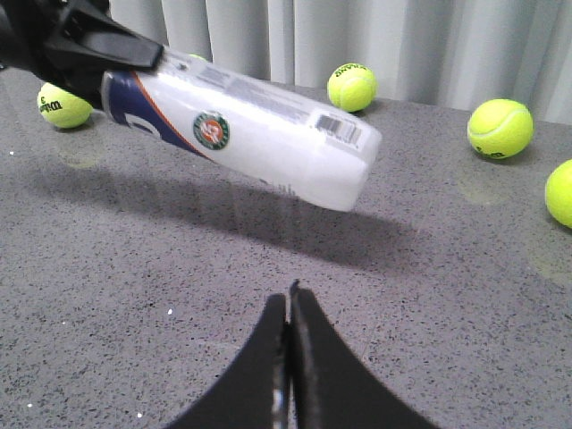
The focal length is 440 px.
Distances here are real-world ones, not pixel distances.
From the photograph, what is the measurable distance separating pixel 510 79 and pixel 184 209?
0.48m

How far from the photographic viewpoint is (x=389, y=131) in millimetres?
588

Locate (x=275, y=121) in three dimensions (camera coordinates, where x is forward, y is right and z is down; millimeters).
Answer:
(310, -5, -59)

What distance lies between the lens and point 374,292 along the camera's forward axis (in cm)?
35.2

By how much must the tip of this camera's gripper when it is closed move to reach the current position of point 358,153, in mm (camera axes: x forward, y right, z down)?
(188, 49, -67)

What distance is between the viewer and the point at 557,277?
1.181 ft

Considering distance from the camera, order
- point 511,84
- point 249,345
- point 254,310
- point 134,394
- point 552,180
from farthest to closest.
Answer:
point 511,84, point 552,180, point 254,310, point 134,394, point 249,345

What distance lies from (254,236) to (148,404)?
0.17 meters

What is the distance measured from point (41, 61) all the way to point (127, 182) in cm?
18.8

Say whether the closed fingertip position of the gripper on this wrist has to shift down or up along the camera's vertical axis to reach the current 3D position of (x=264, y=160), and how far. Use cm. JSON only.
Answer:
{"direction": "up", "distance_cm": 6.3}

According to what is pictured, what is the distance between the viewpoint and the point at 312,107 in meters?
0.32

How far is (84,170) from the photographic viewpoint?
52.9cm

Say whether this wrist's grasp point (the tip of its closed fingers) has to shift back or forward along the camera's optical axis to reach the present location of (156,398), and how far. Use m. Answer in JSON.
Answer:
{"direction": "forward", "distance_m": 0.167}

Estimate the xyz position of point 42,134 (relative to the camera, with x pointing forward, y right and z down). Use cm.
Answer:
(61.1, -33.1, -9.6)

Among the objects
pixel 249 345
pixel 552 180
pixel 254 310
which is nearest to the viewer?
pixel 249 345

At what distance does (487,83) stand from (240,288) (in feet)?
1.55

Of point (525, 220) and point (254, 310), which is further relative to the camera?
point (525, 220)

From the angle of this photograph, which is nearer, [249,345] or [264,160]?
[249,345]

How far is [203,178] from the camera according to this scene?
50.5 centimetres

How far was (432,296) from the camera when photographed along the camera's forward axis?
0.35 m

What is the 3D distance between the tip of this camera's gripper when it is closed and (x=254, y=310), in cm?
23.0

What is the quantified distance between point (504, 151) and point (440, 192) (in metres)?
0.10

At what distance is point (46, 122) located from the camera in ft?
2.10

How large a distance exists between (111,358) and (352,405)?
0.29 m

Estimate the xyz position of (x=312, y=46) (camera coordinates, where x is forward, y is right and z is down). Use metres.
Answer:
(0.699, 0.046, -0.249)

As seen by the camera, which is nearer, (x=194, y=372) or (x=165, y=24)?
(x=194, y=372)

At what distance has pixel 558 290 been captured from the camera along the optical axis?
349mm
